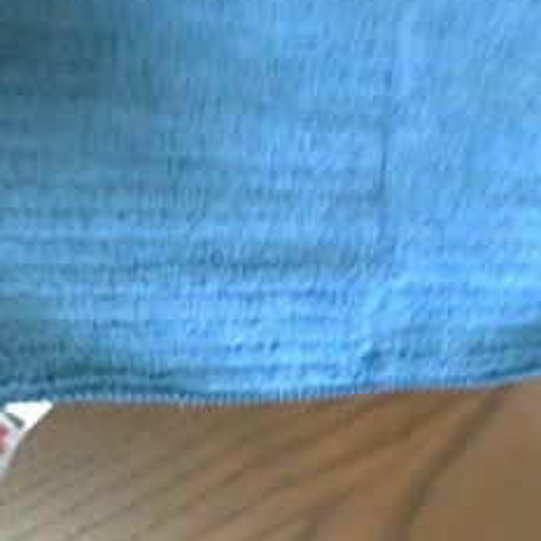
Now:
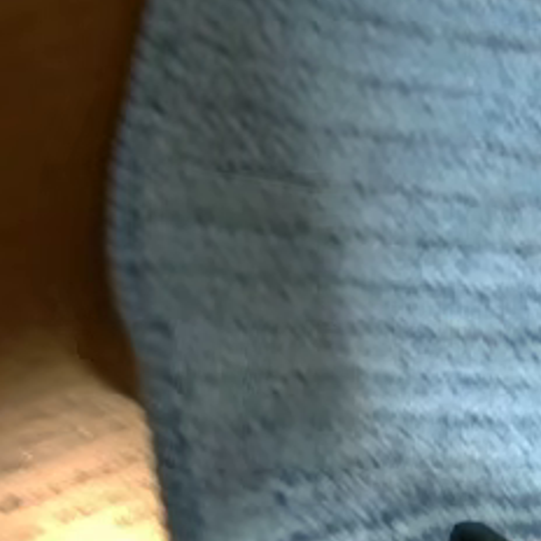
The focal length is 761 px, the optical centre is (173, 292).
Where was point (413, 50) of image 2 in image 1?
[24, 104]
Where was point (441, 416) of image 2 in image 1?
[90, 321]
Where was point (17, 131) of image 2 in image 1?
out of view
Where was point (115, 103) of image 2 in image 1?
out of view
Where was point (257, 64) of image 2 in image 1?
out of view
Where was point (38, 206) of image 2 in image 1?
out of view
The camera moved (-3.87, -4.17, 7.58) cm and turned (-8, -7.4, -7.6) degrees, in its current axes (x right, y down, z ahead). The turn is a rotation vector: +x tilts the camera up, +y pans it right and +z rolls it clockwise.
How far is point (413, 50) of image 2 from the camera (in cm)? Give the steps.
In image 1: (24, 104)
Lens distortion: small
With the camera's turn undone = (24, 104) rotated by (8, 7.4, 7.6) degrees = (153, -22)
Disparity in x = 153 - 413 = -260 px
Pixels from centre = 153 - 173 = -20 px
Depth = (focal length * move right - pixels from centre * move ahead) / disparity = (761 * (-3.87) - (-20) * 7.58) / (-260) = (-2945.07 - (-151.6)) / (-260) = -2793.47 / (-260) = 10.7 cm
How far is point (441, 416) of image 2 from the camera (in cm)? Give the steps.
In image 1: (90, 321)
Lens distortion: small
With the camera's turn undone = (90, 321) rotated by (8, 7.4, 7.6) degrees = (192, 210)
Disparity in x = 192 - 441 = -249 px
Pixels from centre = 192 - 173 = 19 px
Depth = (focal length * move right - pixels from centre * move ahead) / disparity = (761 * (-3.87) - 19 * 7.58) / (-249) = (-2945.07 - 144.02) / (-249) = -3089.09 / (-249) = 12.4 cm
